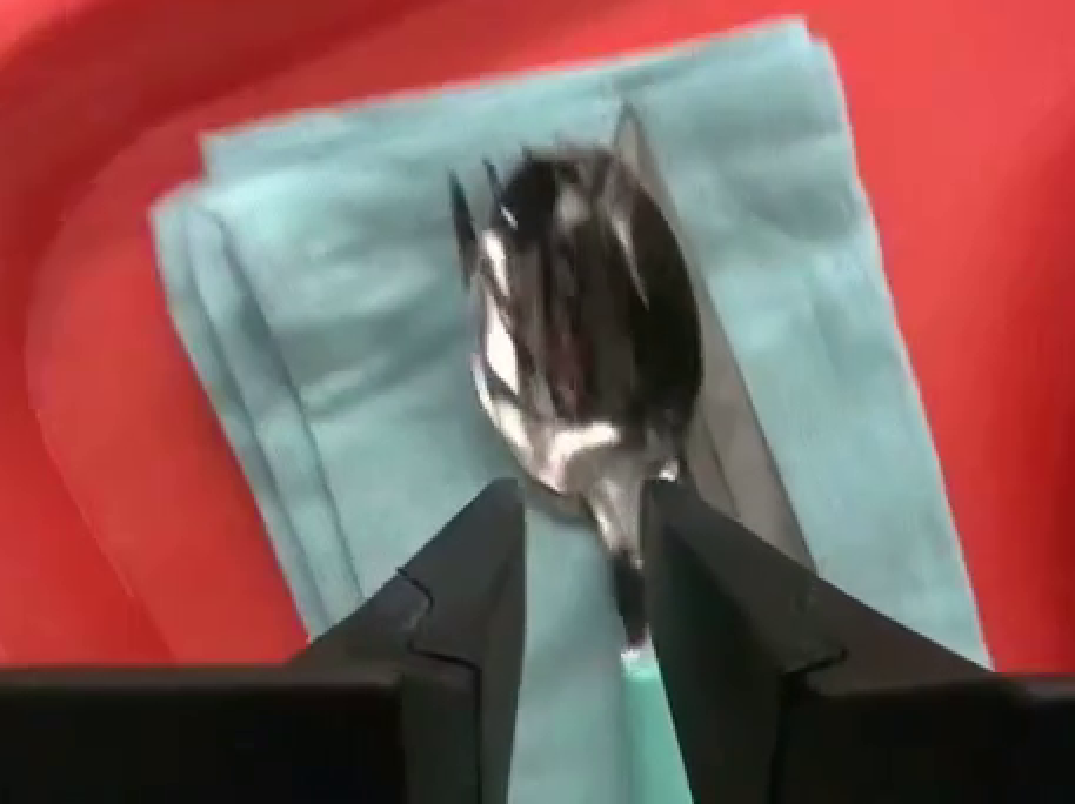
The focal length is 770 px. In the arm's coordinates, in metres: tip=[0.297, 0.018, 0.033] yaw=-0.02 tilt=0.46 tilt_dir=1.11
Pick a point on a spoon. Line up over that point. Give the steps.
Spoon: pixel (572, 262)
Going straight down, the gripper lands at: (552, 506)
Error right in the picture ≈ 0.002 m
Error up in the picture ≈ 0.042 m
Picture right, in the arm's axes = (cos(yaw), sin(yaw)) = (cos(-0.02), sin(-0.02)) = (1.000, -0.020)
Picture up, in the arm's axes = (-sin(yaw), cos(yaw)) = (0.020, 1.000)
Move = error right * picture right + error up * picture up = 0.002 * (1.000, -0.020) + 0.042 * (0.020, 1.000) = (0.003, 0.042) m
Goal = tip + move = (0.297, 0.018) + (0.003, 0.042) = (0.300, 0.060) m
Distance to move = sqrt(0.003^2 + 0.042^2) = 0.042 m
Already lined up (within 0.02 m)? 0.042 >= 0.02, so no
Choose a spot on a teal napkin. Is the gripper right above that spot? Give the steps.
Teal napkin: pixel (306, 243)
Going straight down, the gripper lands at: (552, 506)
Error right in the picture ≈ -0.043 m
Error up in the picture ≈ 0.044 m
Picture right, in the arm's axes = (cos(yaw), sin(yaw)) = (cos(-0.02), sin(-0.02)) = (1.000, -0.020)
Picture up, in the arm's axes = (-sin(yaw), cos(yaw)) = (0.020, 1.000)
Move = error right * picture right + error up * picture up = -0.043 * (1.000, -0.020) + 0.044 * (0.020, 1.000) = (-0.042, 0.045) m
Goal = tip + move = (0.297, 0.018) + (-0.042, 0.045) = (0.255, 0.063) m
Distance to move = sqrt((-0.042)^2 + 0.045^2) = 0.062 m
Lined up (within 0.02 m)? 0.062 >= 0.02, so no
